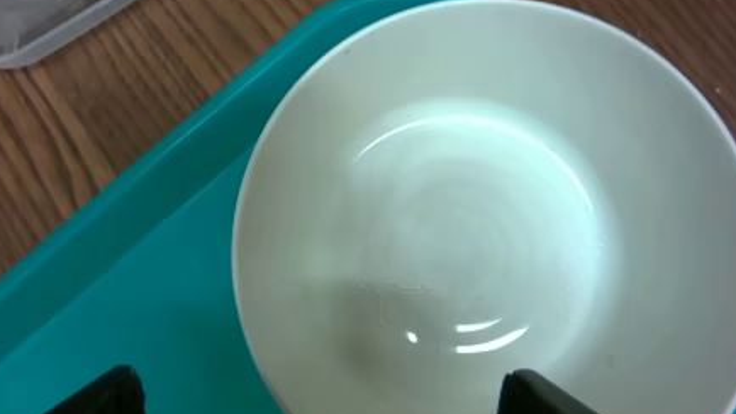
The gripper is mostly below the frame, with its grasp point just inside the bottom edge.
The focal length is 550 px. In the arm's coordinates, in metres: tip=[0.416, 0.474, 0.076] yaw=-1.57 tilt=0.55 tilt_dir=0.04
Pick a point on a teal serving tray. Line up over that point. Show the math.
Teal serving tray: at (116, 297)
Where the gripper would land: (325, 354)
Error right in the image ≈ -0.068 m
Error up in the image ≈ 0.012 m
Image right, in the arm's axes = (cos(yaw), sin(yaw)) = (cos(-1.57), sin(-1.57)) = (0.001, -1.000)
Image up, in the arm's axes = (-sin(yaw), cos(yaw)) = (1.000, 0.001)
Move = error right * image right + error up * image up = -0.068 * (0.001, -1.000) + 0.012 * (1.000, 0.001) = (0.012, 0.068) m
Goal = tip + move = (0.416, 0.474) + (0.012, 0.068) = (0.428, 0.542) m
Length of the move = sqrt(0.012^2 + 0.068^2) = 0.069 m
Lined up to begin with (within 0.02 m)? 0.069 >= 0.02, so no
